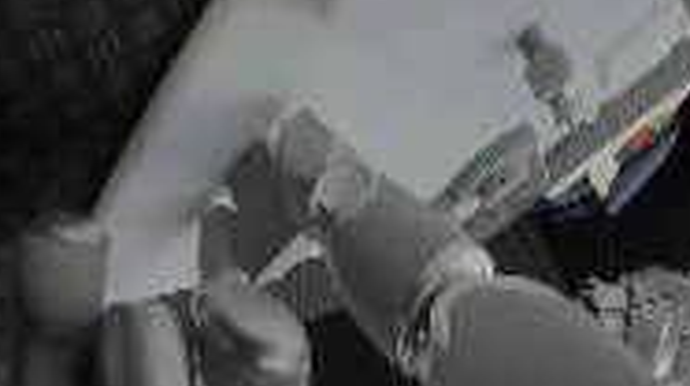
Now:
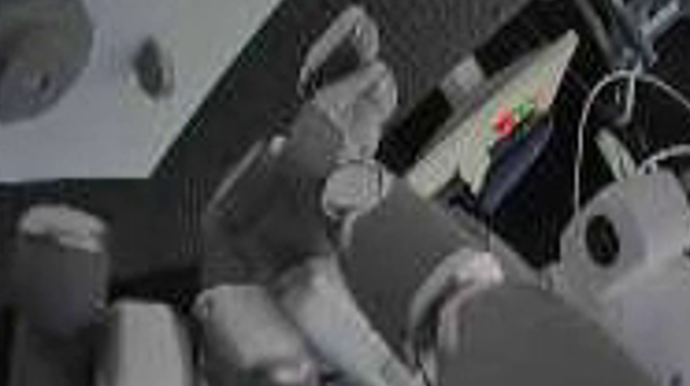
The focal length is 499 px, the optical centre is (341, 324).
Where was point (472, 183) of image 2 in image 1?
[600, 188]
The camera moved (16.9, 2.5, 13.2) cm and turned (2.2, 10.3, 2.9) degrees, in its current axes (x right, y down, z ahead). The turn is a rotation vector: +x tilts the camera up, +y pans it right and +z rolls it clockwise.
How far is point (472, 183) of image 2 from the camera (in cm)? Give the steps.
Same point in image 1: (600, 188)
Lens distortion: too large to triangulate
Depth: about 184.6 cm
